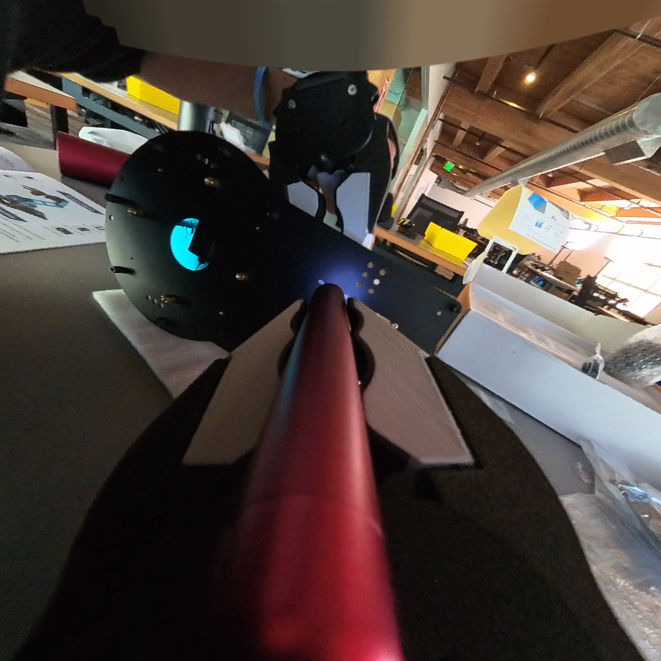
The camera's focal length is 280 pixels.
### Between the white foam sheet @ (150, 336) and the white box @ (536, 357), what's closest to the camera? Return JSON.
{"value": "white foam sheet"}

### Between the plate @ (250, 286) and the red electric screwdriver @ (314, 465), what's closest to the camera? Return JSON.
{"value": "red electric screwdriver"}

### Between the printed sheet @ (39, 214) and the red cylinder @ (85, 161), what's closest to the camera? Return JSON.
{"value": "printed sheet"}

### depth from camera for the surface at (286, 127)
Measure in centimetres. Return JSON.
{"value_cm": 19.8}

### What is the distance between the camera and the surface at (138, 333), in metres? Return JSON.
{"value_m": 0.228}

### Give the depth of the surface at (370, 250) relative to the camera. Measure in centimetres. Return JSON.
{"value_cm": 19.9}

